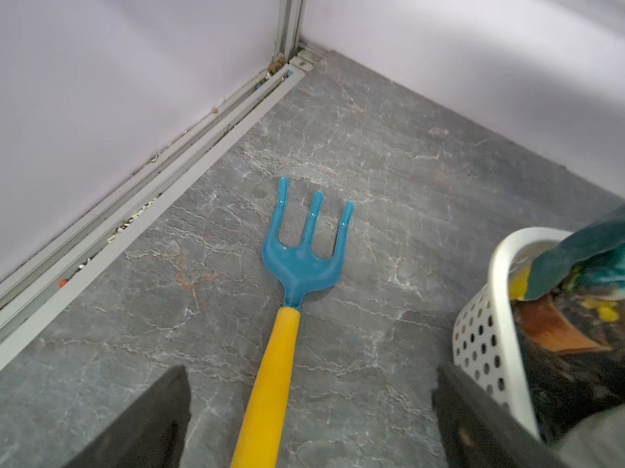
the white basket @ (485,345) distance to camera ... 0.193 m
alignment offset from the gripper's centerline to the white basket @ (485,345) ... right: 0.115 m and down: 0.071 m
